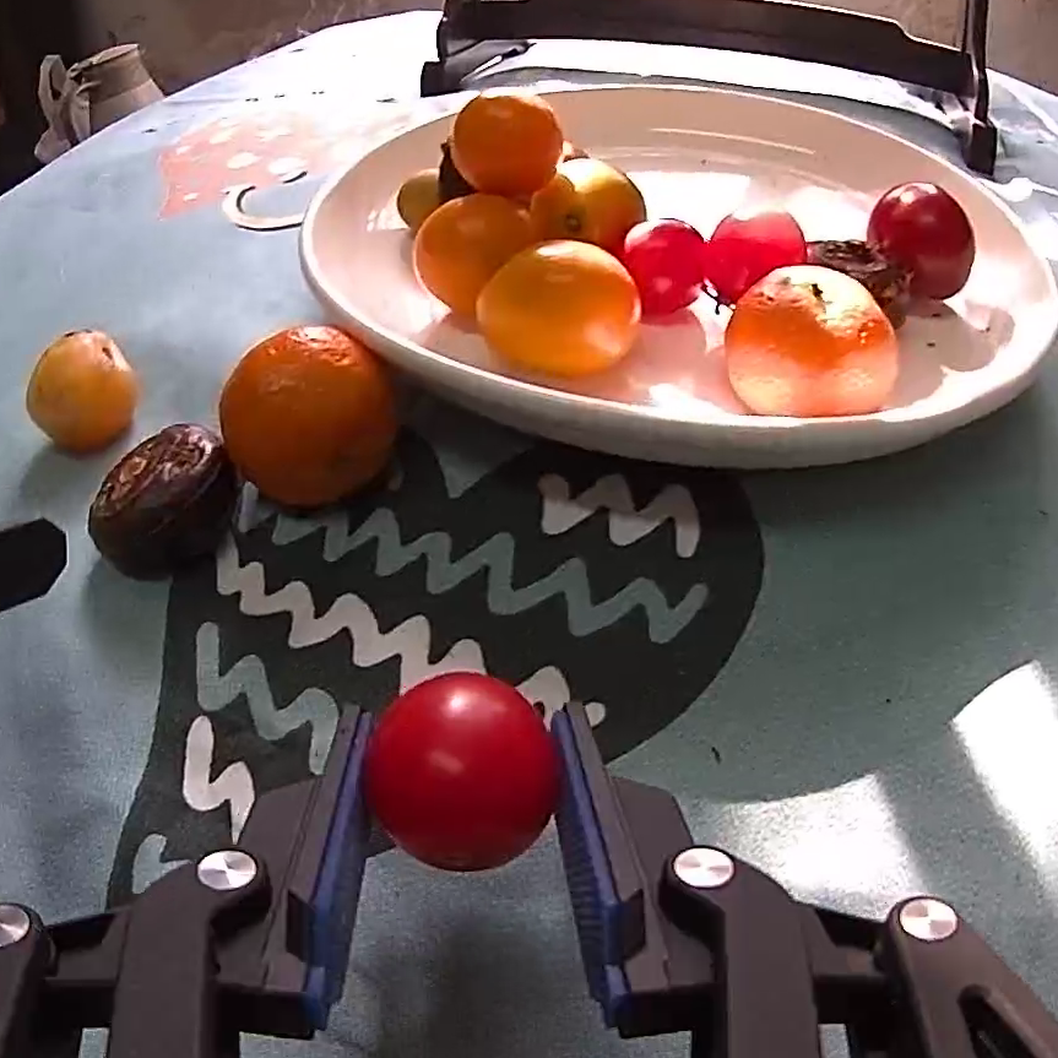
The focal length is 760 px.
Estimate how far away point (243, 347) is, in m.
0.25
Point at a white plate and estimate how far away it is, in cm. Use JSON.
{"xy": [703, 153], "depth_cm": 30.1}
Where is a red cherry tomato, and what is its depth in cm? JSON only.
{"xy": [464, 768], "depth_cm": 10.1}
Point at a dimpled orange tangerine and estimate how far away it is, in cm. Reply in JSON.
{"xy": [559, 309], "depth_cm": 18.2}
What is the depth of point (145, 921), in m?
0.07
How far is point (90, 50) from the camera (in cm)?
124.2
